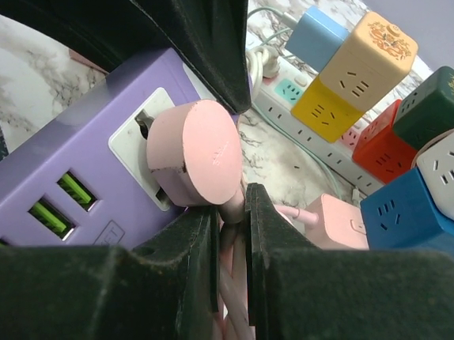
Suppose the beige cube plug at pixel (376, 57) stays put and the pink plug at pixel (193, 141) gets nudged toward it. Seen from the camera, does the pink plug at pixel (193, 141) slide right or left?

right

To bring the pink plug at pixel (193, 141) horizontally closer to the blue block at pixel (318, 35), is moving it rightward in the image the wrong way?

no

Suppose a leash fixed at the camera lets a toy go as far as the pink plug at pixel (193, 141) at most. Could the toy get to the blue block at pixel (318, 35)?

no

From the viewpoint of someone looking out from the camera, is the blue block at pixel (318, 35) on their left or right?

right

